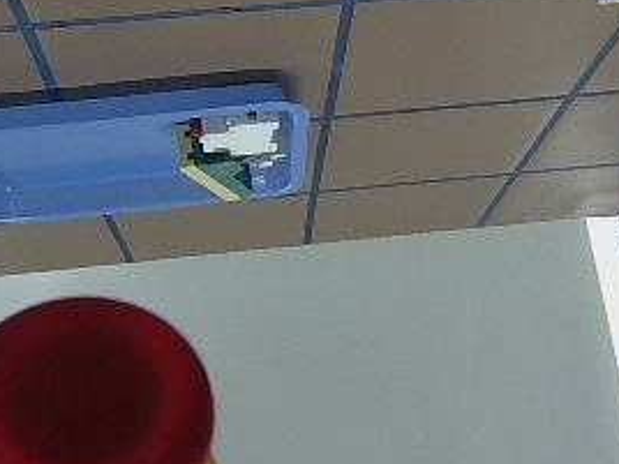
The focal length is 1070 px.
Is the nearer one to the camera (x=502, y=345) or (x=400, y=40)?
(x=400, y=40)

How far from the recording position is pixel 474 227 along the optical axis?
4.915 feet

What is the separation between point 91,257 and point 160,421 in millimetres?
1267

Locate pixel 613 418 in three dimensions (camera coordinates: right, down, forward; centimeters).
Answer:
(71.9, 44.0, 262.9)

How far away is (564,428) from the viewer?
2.619 m

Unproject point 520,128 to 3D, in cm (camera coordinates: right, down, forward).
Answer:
(22.0, -10.8, 112.0)

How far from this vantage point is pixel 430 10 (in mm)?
825

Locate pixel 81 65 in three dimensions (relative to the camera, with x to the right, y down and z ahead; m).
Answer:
(-0.181, -0.132, 0.842)

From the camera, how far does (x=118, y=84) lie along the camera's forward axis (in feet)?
2.908

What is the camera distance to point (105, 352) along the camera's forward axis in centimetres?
17.1

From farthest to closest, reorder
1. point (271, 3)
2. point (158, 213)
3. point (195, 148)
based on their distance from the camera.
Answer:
point (158, 213) → point (195, 148) → point (271, 3)

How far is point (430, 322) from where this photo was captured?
2.656m

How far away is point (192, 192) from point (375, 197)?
269mm

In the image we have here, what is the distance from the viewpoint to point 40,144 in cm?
98.6

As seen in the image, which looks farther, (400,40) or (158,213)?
(158,213)

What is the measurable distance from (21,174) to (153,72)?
25.7 cm

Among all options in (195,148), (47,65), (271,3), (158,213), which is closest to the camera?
(271,3)

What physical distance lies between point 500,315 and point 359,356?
0.360 m

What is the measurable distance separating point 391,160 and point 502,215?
1.116 ft

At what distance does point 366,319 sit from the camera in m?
2.651

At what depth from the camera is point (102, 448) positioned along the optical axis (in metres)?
0.165

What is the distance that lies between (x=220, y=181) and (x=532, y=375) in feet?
5.789
